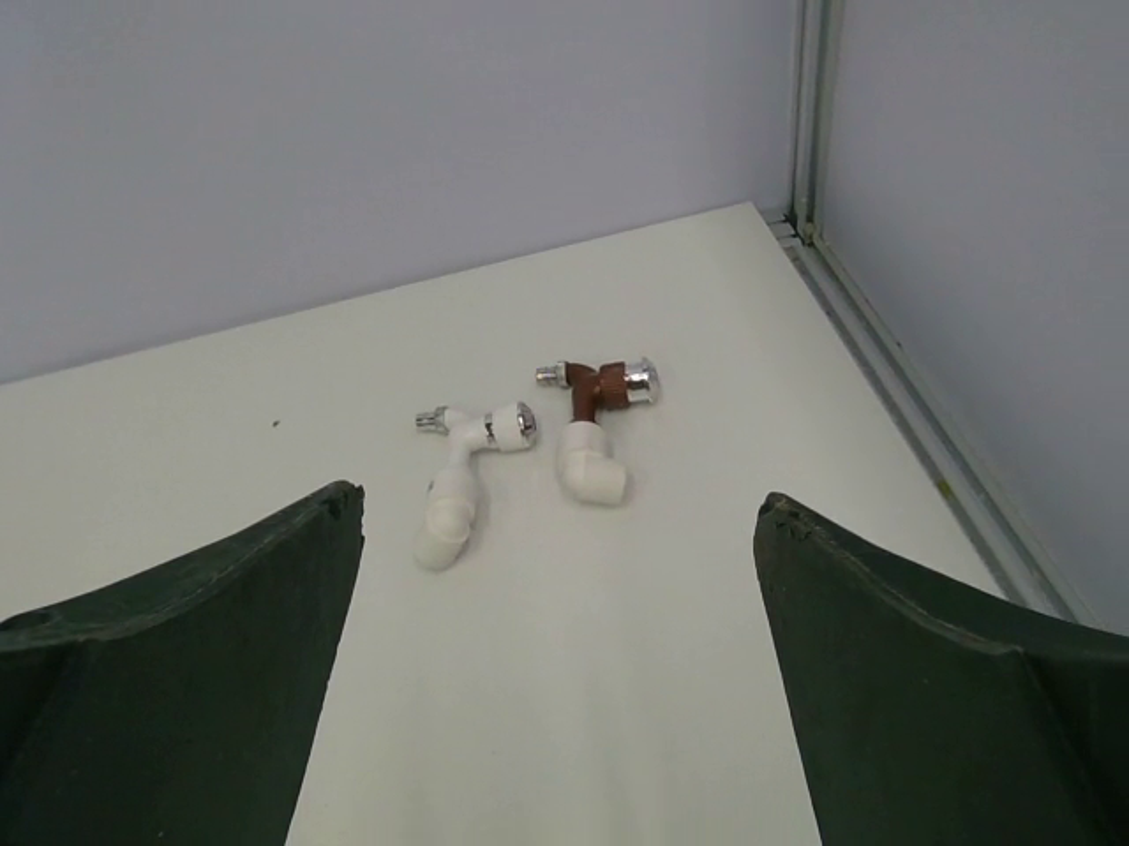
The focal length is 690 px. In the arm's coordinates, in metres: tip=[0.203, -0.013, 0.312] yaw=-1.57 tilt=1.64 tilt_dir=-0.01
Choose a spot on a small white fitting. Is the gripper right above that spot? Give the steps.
Small white fitting: at (590, 474)
Where the gripper would land: (681, 841)
Error right in the picture ≈ -0.038 m
Error up in the picture ≈ 0.223 m
Picture right, in the arm's axes = (cos(yaw), sin(yaw)) = (cos(-1.57), sin(-1.57)) = (0.001, -1.000)
Picture up, in the arm's axes = (-sin(yaw), cos(yaw)) = (1.000, 0.001)
Move = error right × picture right + error up × picture up = -0.038 × (0.001, -1.000) + 0.223 × (1.000, 0.001) = (0.223, 0.038) m
New position = tip + move = (0.203, -0.013) + (0.223, 0.038) = (0.426, 0.025) m
Distance to move = √(0.223² + 0.038²) = 0.226 m
Lined up (within 0.02 m)? 0.226 ≥ 0.02, so no
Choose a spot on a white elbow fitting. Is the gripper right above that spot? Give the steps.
White elbow fitting: at (507, 430)
Where the gripper would land: (681, 841)
Error right in the picture ≈ -0.105 m
Error up in the picture ≈ 0.287 m
Picture right, in the arm's axes = (cos(yaw), sin(yaw)) = (cos(-1.57), sin(-1.57)) = (0.001, -1.000)
Picture up, in the arm's axes = (-sin(yaw), cos(yaw)) = (1.000, 0.001)
Move = error right × picture right + error up × picture up = -0.105 × (0.001, -1.000) + 0.287 × (1.000, 0.001) = (0.287, 0.105) m
New position = tip + move = (0.203, -0.013) + (0.287, 0.105) = (0.490, 0.092) m
Distance to move = √(0.287² + 0.105²) = 0.306 m
Lined up (within 0.02 m)? 0.306 ≥ 0.02, so no
